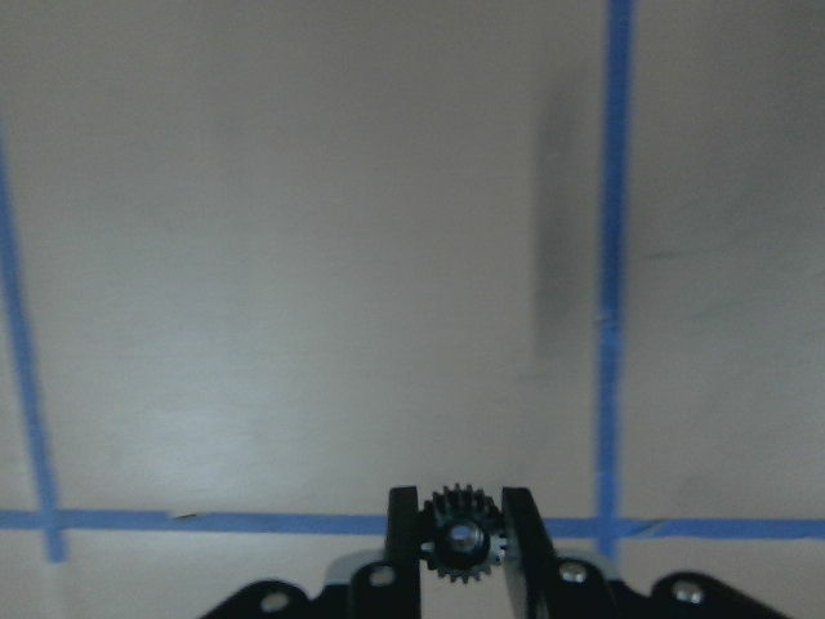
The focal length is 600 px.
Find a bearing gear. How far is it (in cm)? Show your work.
Pixel: (462, 525)
Opposite edges: (464, 488), (464, 582)
Span in the image = 582 − 488 = 94 px
Physical span ≈ 2.2 cm
Depth = focal length × physical span / span in the image = 600 × 2.2 / 94 = 14.0 cm
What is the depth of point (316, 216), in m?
0.234
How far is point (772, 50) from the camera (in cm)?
21.7
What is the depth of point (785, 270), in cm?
23.5
